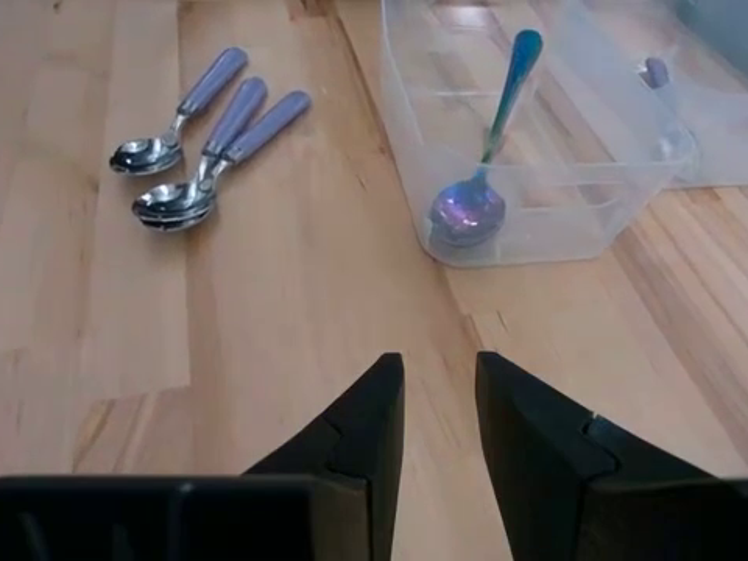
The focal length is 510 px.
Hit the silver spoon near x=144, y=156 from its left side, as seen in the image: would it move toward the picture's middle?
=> yes
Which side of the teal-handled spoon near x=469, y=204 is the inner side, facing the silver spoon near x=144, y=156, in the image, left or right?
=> left
